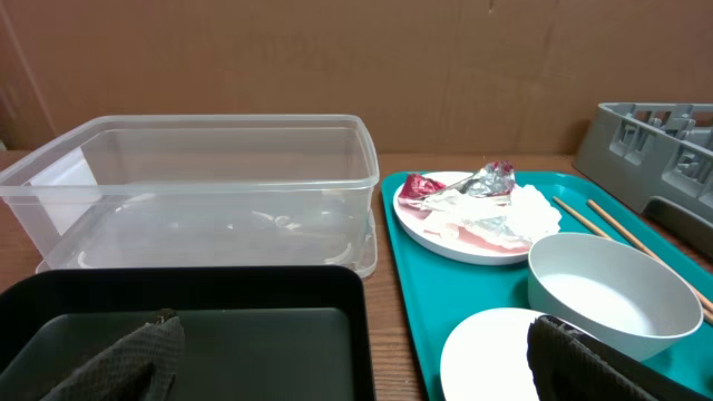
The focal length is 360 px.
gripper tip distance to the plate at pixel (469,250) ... 28.4 cm
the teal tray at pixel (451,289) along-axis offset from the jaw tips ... 19.7 cm
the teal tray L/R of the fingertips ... right
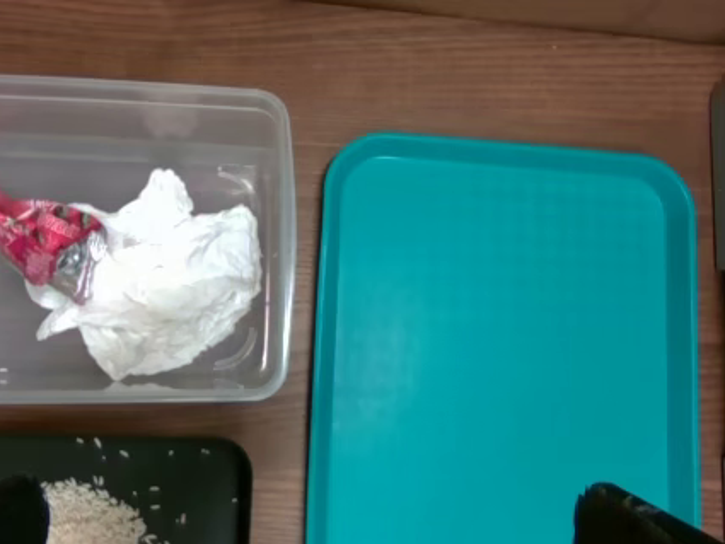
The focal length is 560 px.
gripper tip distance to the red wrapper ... 33.3 cm
